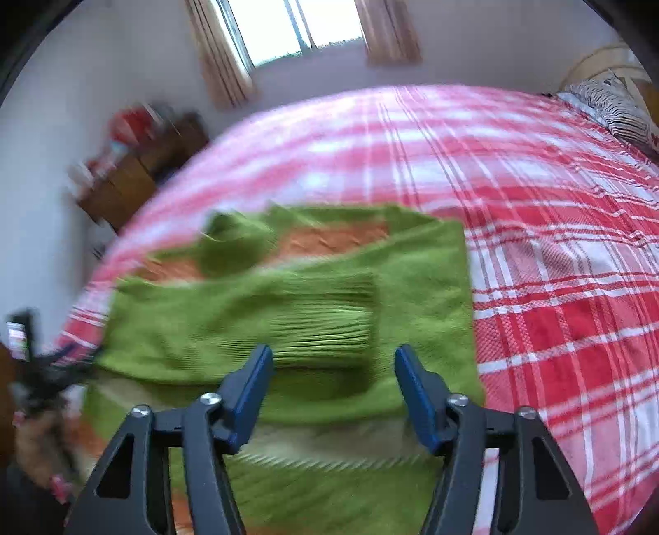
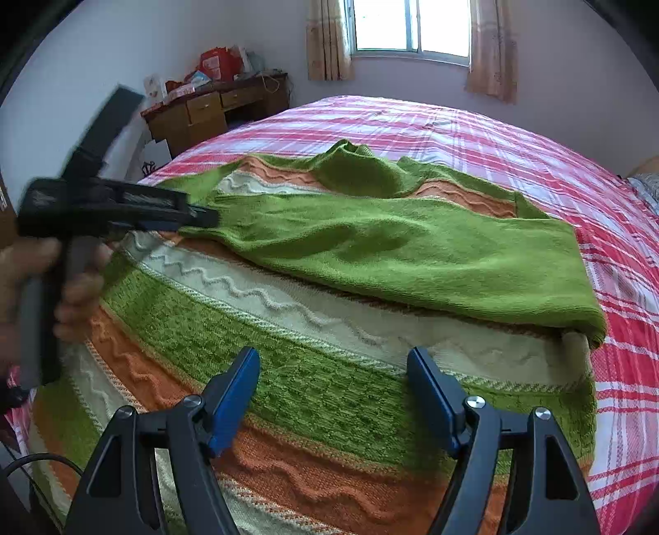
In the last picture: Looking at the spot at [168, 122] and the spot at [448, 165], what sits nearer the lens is the spot at [448, 165].
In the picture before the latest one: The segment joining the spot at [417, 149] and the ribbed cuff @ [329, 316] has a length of 31.1 centimeters.
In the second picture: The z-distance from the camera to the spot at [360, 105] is 73.3 centimeters.
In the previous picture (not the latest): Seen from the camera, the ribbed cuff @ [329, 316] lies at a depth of 16.8 centimeters.
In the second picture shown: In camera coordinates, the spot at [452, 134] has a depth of 42.9 centimeters.
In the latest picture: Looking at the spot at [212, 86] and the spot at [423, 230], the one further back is the spot at [212, 86].
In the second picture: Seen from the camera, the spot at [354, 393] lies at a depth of 10.4 centimeters.
